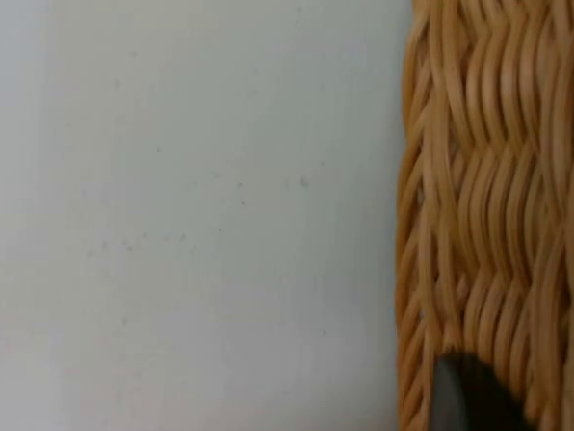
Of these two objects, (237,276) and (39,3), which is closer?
(39,3)

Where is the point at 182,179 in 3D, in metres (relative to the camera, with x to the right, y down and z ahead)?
(-0.028, -0.009, 0.157)

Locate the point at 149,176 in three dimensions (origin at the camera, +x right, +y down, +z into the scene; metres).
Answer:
(-0.036, -0.010, 0.153)

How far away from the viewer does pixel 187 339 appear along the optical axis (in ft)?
0.535

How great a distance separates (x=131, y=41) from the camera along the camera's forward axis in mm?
149

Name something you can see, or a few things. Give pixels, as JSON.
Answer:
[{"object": "wicker wall", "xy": [492, 175]}]

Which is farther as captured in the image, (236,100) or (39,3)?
(236,100)

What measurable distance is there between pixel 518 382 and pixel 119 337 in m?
0.096

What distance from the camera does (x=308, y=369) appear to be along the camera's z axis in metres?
0.181

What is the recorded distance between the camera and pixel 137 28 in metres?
0.150

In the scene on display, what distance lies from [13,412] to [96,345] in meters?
0.023

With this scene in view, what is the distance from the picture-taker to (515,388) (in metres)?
0.116

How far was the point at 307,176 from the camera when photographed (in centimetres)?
17.6

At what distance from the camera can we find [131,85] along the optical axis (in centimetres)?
14.9

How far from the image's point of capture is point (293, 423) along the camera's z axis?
0.589 ft

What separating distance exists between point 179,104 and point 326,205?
0.177 feet

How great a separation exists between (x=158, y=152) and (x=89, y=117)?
0.019 m
